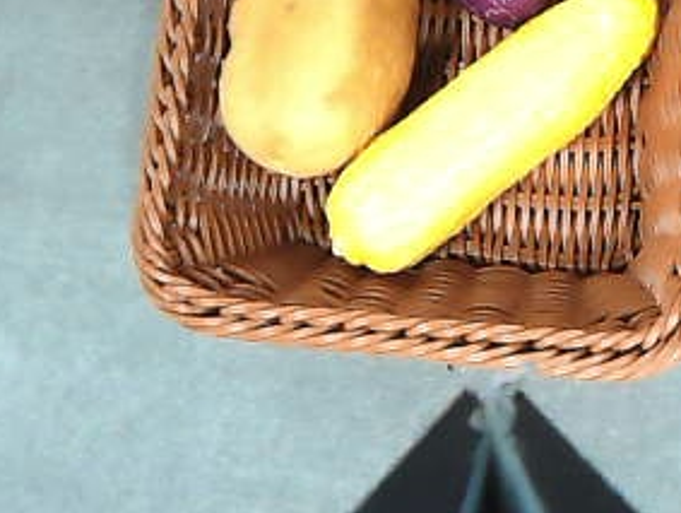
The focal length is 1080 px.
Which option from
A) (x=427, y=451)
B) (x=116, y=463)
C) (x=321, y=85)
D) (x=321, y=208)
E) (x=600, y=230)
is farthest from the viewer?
(x=116, y=463)

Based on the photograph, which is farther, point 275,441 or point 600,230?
point 275,441

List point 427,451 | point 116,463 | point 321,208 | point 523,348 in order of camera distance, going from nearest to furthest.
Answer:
1. point 427,451
2. point 523,348
3. point 321,208
4. point 116,463

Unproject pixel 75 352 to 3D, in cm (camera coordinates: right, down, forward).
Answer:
(-10.0, 3.6, 44.1)

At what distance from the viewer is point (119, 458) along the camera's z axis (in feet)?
1.42

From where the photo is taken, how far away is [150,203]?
0.36m

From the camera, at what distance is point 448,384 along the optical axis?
39.4 cm

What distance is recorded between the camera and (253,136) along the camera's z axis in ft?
1.18

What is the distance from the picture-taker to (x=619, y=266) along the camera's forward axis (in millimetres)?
370

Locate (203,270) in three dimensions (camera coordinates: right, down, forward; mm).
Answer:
(-44, 4, 366)

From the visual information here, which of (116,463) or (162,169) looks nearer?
(162,169)

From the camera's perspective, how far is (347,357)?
0.41 metres

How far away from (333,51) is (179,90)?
0.06 m

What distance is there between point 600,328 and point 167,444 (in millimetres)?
183

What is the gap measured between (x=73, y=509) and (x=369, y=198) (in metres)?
0.18

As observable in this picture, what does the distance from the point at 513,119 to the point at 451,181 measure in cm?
2.9

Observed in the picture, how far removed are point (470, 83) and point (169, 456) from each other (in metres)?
0.18

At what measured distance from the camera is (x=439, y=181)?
345mm

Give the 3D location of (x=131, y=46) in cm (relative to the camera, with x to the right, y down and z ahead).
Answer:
(-8.2, -8.4, 44.6)

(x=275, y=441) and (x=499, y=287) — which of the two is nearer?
(x=499, y=287)

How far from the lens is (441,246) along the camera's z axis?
0.39 meters

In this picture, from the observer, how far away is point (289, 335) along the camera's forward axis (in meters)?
0.34

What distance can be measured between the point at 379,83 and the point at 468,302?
77 mm
